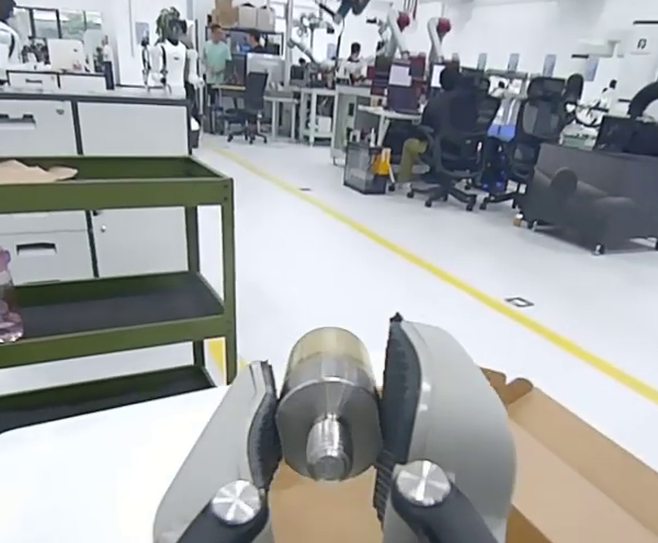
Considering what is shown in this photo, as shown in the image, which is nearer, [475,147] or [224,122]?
[475,147]

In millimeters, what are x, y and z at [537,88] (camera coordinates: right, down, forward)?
(1659, -1472, 4416)

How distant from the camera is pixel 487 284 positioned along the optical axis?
9.247ft

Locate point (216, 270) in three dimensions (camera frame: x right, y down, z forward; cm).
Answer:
(-59.6, -0.2, 275.8)

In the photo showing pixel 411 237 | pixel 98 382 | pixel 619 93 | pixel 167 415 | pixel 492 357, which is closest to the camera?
pixel 167 415

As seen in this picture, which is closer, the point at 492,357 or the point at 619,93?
the point at 492,357

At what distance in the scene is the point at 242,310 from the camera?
234.3 centimetres

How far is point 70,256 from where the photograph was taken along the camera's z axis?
1949mm

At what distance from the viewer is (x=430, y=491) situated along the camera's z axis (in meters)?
0.082

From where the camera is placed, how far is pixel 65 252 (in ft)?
6.361

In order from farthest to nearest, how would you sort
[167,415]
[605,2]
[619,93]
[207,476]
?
[605,2]
[619,93]
[167,415]
[207,476]

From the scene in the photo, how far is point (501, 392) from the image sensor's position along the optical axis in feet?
2.219

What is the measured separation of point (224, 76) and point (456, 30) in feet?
9.269

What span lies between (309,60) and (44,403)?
19.252 ft

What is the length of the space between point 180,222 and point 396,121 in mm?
3095

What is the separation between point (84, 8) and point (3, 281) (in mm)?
5744

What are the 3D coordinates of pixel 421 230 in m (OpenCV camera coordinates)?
(0.615, -0.279, 3.728)

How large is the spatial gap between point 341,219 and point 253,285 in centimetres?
134.6

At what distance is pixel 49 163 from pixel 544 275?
2.549m

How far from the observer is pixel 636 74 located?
4.060m

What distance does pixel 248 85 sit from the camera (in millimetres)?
6434

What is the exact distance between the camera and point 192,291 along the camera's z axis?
1456 mm

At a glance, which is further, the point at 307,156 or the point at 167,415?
the point at 307,156
